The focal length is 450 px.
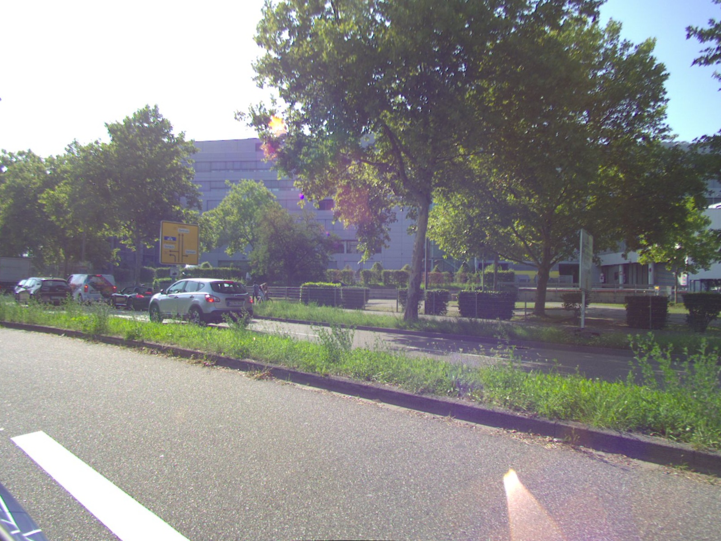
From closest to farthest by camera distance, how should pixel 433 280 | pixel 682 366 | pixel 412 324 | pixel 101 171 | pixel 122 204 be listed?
pixel 682 366
pixel 412 324
pixel 101 171
pixel 122 204
pixel 433 280

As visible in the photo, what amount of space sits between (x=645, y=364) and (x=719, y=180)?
15.8 m

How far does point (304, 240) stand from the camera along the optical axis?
41691 mm

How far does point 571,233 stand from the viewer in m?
20.5

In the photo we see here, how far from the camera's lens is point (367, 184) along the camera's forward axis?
20.2m

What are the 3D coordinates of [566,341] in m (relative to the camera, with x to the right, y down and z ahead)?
(5.33, 1.80, 11.75)

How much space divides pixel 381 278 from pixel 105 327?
41579 mm

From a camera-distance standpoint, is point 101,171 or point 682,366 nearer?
point 682,366

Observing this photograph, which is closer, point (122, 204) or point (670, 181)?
point (670, 181)

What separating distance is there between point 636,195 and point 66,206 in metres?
35.7

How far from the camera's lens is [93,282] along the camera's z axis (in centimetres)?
2677

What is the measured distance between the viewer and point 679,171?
62.2 feet

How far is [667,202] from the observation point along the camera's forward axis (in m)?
19.7

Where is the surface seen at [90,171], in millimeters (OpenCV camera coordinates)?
(-17667, -6277, 29112)

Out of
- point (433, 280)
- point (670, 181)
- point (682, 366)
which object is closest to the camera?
point (682, 366)

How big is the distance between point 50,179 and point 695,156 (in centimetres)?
4806

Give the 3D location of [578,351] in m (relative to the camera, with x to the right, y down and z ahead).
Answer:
(5.42, 1.97, 11.28)

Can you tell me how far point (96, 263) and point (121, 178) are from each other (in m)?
15.7

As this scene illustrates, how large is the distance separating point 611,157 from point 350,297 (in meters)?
18.5

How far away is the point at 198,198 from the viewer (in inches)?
1278

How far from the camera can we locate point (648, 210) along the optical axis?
18815 mm

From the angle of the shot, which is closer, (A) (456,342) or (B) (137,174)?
(A) (456,342)

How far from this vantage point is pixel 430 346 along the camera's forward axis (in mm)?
11510
